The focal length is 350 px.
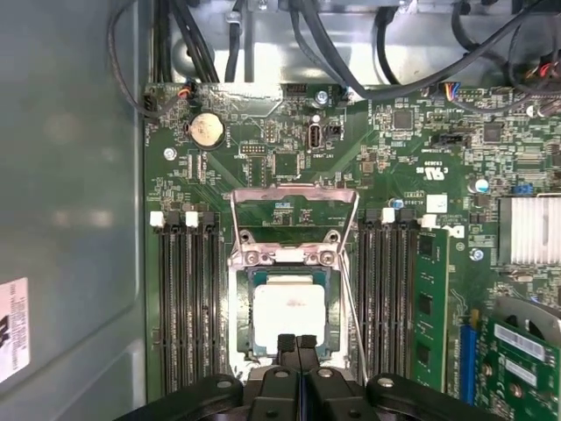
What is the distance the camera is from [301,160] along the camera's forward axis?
0.715ft

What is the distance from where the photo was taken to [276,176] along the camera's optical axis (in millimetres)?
218

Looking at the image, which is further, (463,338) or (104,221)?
(463,338)

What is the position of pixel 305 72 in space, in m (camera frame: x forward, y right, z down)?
(0.229, 0.018, -0.094)

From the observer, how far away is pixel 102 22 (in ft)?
0.543

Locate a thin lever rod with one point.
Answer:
(351, 304)

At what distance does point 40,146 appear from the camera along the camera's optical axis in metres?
0.122

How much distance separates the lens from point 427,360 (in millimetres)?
201

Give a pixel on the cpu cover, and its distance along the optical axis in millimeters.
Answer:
(294, 189), 212 millimeters

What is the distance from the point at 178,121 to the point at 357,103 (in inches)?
4.43

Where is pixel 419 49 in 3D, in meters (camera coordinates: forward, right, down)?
(0.230, 0.094, -0.110)

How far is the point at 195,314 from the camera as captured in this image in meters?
0.217

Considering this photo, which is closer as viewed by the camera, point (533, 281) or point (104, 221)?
point (104, 221)

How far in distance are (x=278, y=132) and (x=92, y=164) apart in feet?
0.352

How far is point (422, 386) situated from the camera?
0.103m

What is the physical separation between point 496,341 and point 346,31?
211 millimetres

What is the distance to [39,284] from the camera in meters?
0.123

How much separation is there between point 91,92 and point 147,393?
0.594 feet

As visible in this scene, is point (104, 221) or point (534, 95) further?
point (534, 95)
